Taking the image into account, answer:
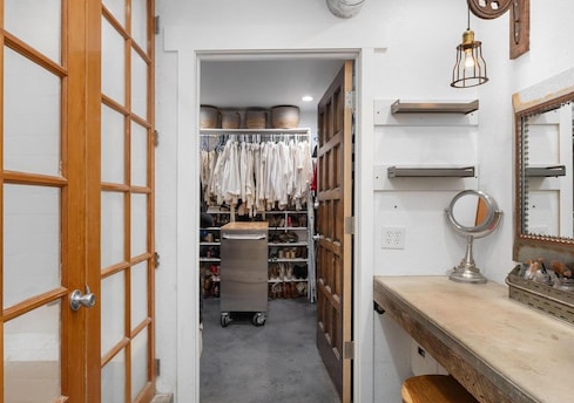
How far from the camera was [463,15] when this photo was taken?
2.08 metres

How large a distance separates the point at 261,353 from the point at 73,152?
2366mm

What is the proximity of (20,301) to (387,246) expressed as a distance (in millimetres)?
1724

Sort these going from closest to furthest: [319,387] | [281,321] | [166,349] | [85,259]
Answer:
[85,259] < [166,349] < [319,387] < [281,321]

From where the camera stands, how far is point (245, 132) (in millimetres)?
4502

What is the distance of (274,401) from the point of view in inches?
85.0

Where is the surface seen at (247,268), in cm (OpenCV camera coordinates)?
(-44, 73, 375)

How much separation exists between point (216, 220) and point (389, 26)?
10.7 feet

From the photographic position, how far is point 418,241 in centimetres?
206

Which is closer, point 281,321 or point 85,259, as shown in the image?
point 85,259

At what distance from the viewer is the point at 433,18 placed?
6.79 ft

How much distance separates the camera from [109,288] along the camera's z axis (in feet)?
4.47

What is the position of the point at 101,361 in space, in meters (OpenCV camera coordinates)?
(-0.69, 0.59, 1.23)

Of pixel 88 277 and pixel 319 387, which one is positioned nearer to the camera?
pixel 88 277

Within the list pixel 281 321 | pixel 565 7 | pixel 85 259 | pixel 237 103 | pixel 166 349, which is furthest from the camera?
pixel 237 103

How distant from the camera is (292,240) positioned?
15.6 ft

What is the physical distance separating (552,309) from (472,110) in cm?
109

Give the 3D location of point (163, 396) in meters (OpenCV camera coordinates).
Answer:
(-0.69, 1.09, 1.87)

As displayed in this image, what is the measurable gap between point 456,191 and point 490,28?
86 cm

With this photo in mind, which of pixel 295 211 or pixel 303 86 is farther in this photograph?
pixel 295 211

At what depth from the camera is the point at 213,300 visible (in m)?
4.45

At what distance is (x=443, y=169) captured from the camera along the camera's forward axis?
1.97 metres

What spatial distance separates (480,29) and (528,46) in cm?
42
